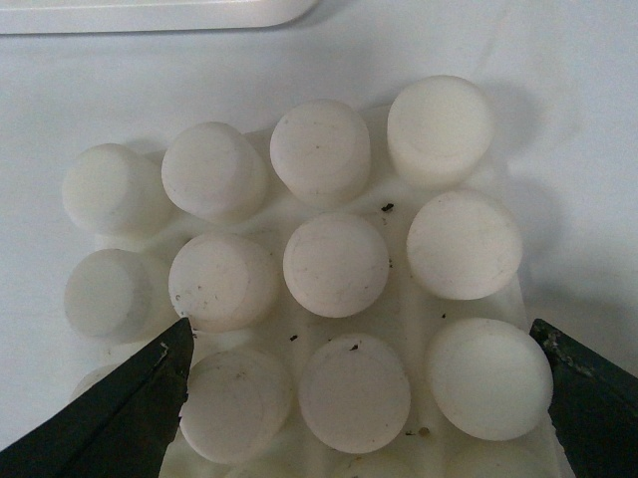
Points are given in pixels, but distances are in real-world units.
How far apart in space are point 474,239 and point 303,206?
4.8 centimetres

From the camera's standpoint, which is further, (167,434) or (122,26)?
(122,26)

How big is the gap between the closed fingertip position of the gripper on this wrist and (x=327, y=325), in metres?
0.010

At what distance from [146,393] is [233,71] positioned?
104 mm

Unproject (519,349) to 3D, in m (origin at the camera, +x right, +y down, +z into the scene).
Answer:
(0.043, 0.023, 0.085)

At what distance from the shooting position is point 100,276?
0.345ft

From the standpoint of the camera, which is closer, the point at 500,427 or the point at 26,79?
the point at 500,427

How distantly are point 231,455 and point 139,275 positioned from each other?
0.051 m

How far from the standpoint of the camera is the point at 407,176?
0.347ft

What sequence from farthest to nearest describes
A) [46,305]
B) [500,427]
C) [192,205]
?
[46,305] → [192,205] → [500,427]

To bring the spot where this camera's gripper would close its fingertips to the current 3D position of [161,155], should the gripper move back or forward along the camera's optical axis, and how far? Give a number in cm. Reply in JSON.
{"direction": "forward", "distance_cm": 3.4}

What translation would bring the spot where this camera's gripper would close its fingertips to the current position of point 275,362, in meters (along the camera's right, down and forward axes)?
(-0.019, 0.009, 0.004)

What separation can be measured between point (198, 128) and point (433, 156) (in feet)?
0.201

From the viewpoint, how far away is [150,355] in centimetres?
8.4

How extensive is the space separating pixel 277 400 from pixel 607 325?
0.090 metres

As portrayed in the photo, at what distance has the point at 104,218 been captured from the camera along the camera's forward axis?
0.107 meters

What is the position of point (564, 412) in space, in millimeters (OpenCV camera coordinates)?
(54, 37, 86)

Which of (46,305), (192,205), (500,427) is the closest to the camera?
(500,427)

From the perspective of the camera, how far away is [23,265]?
139mm

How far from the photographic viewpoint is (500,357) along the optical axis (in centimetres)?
8.5

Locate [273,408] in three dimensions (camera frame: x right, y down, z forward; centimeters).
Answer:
(-1.1, 3.9, 9.4)

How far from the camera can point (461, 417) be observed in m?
0.085

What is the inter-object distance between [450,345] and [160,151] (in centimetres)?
10.9

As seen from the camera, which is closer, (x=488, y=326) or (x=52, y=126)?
(x=488, y=326)

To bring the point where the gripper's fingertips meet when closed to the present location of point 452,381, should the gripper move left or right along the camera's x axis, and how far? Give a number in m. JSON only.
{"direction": "right", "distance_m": 0.021}

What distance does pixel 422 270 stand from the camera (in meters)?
0.093

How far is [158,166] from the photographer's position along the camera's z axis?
0.401ft
